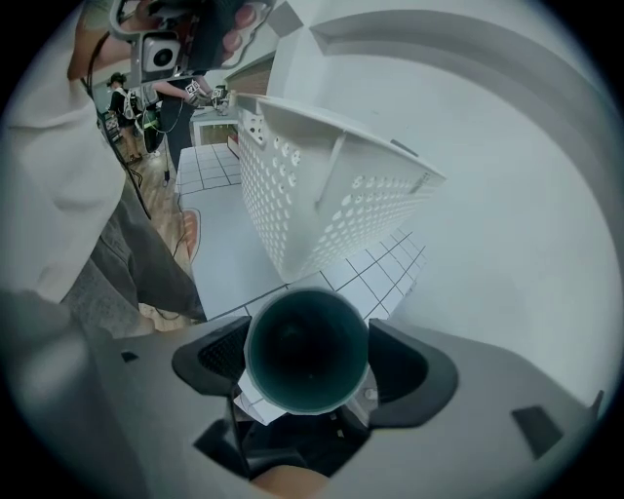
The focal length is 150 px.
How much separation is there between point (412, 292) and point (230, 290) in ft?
2.35

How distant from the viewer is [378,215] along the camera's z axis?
0.18 metres

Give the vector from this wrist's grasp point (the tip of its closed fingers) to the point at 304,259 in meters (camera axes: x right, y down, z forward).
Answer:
(-0.001, -0.036, 0.060)

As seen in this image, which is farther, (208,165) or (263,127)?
(208,165)

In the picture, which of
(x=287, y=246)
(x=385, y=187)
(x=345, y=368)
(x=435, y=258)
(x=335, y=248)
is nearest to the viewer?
(x=345, y=368)

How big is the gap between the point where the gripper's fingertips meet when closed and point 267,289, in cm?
12.4

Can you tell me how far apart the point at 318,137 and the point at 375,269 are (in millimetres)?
298

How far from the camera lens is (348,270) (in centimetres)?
28.1

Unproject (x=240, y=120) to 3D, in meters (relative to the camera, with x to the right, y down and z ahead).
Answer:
(-0.099, -0.174, 0.157)

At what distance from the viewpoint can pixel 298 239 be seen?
13.9 centimetres

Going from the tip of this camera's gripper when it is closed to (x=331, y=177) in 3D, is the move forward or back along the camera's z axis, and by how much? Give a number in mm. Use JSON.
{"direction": "back", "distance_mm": 27}

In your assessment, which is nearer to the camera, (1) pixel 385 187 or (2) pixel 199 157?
(1) pixel 385 187

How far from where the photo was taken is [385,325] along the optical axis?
69 millimetres

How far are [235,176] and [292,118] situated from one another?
1.239ft

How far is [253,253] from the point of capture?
0.798 ft

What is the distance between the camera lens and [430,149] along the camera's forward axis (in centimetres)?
39.1

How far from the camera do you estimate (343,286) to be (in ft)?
0.84

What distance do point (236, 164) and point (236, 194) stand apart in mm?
170

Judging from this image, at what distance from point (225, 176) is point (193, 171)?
11.0cm

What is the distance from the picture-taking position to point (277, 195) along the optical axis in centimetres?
13.2

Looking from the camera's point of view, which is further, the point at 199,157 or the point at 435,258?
the point at 435,258

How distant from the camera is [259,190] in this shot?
0.17 metres

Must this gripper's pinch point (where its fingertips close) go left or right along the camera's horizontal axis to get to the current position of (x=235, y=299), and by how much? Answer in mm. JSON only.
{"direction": "left", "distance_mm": 102}

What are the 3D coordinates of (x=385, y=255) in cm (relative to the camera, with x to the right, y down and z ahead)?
(18.5, 2.8, 34.3)

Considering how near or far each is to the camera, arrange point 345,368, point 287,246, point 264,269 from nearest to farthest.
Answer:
point 345,368, point 287,246, point 264,269

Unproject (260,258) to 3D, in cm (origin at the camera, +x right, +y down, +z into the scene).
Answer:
(-8.6, 2.4, 24.2)

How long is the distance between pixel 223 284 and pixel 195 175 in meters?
0.34
